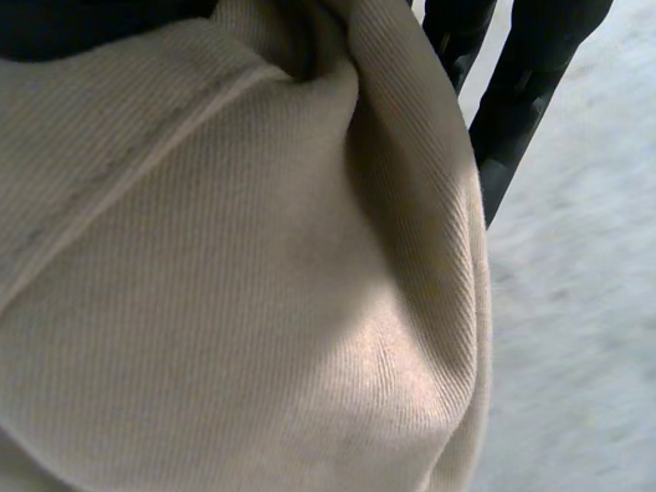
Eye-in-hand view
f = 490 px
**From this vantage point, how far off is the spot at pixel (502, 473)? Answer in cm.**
That's 50.5 centimeters.

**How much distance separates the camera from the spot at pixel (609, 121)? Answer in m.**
Around 0.632 meters.

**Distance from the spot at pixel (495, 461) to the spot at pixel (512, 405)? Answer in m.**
Somewhere around 0.059 meters.

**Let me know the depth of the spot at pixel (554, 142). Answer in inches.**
Around 24.3 inches.

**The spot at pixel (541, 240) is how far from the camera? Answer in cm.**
The camera is 57.8 centimeters from the spot at pixel (541, 240).

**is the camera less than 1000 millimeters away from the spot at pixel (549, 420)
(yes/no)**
Yes.

